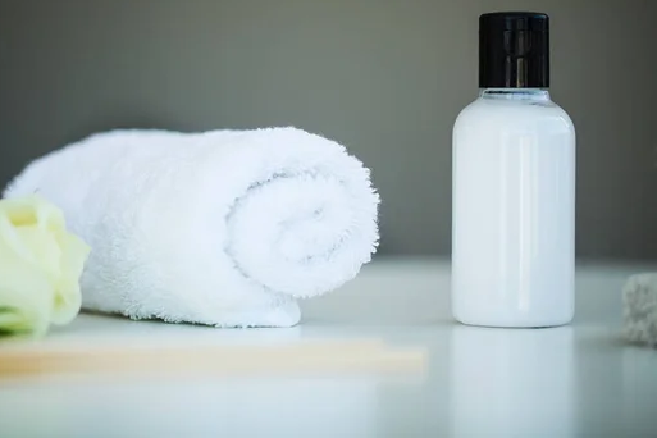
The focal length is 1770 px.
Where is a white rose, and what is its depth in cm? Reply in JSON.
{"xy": [9, 269], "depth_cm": 55.2}
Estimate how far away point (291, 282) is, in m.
0.60
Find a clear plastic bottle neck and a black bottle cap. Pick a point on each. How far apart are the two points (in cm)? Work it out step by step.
Clear plastic bottle neck: at (516, 94), depth ≈ 63.2 cm
Black bottle cap: at (514, 50), depth ≈ 62.5 cm
Gap in the image plane ≈ 1.5 cm
Depth gap = 63.2 − 62.5 = 0.7 cm
Total distance = √(gap in the image plane² + depth gap²) = √(1.5² + 0.7²) = 1.7 cm
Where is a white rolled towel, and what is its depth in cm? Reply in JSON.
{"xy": [211, 220], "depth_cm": 59.9}
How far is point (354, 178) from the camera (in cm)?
61.5
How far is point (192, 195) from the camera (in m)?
0.60
